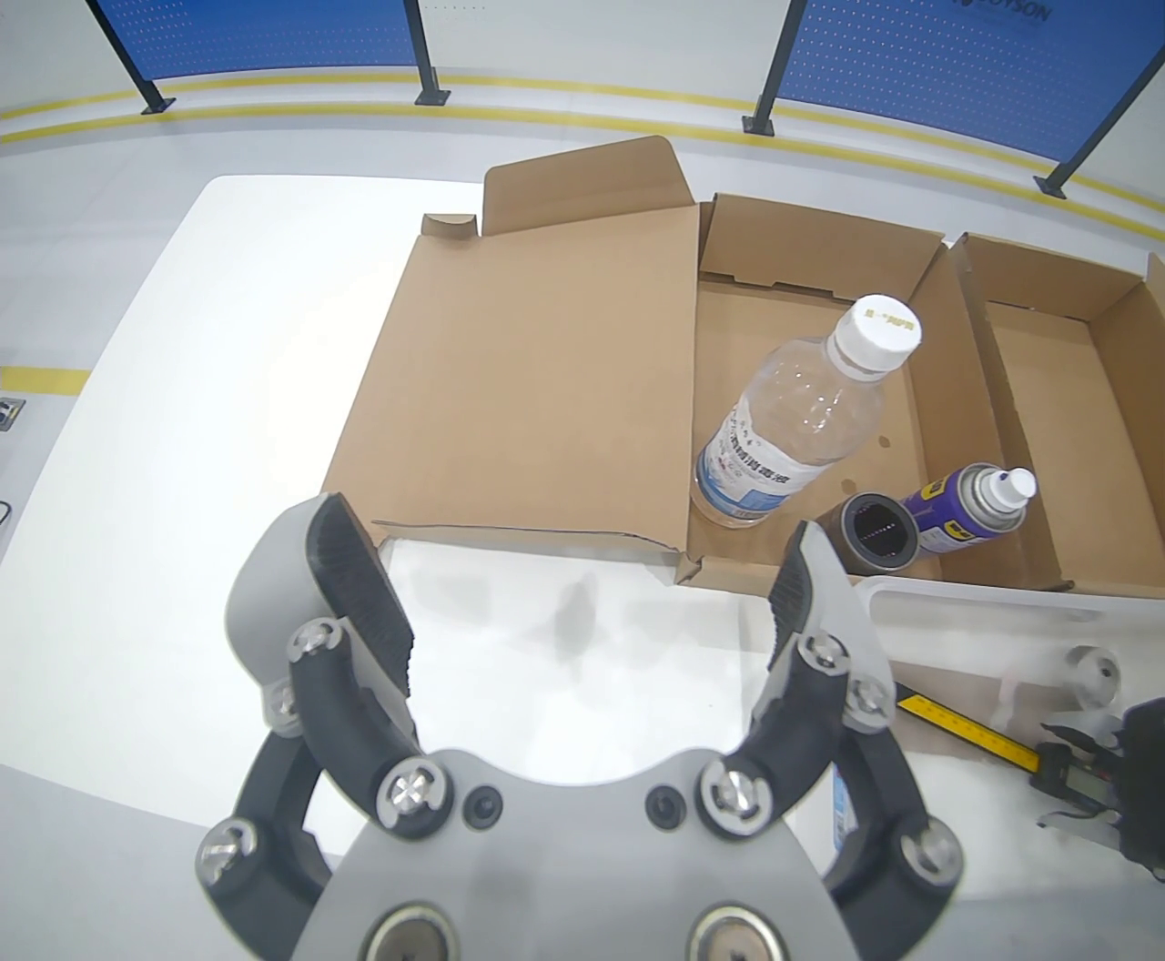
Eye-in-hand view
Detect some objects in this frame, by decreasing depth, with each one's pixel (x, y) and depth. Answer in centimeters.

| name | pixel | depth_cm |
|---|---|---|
| cardboard box | [553, 376] | 32.9 |
| yellow tape measure | [944, 718] | 27.5 |
| black cylindrical container | [871, 533] | 27.3 |
| blue spray can | [975, 503] | 23.5 |
| clear plastic bottle | [811, 403] | 19.9 |

